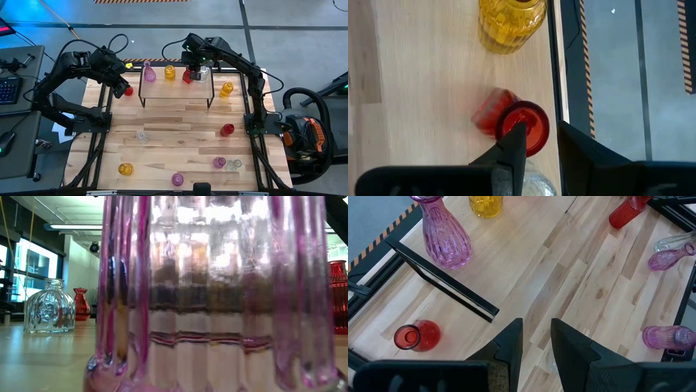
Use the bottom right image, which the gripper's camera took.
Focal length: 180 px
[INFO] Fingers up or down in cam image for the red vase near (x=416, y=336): Down.
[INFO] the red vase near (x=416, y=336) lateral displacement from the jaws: 0.201m left.
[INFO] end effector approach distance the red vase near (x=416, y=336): 0.173m.
